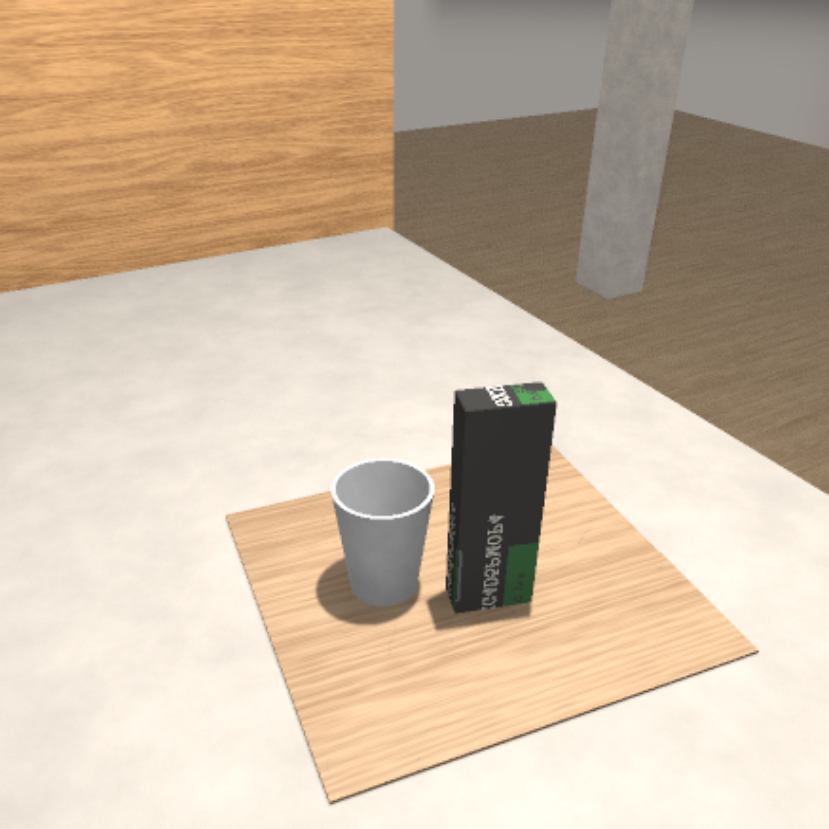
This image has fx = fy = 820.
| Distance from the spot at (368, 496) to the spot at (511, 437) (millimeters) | 131 |
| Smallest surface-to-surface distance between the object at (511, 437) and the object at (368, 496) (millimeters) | 10 |
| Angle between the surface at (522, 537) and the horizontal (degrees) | 90 |
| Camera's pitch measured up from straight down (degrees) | 59 |
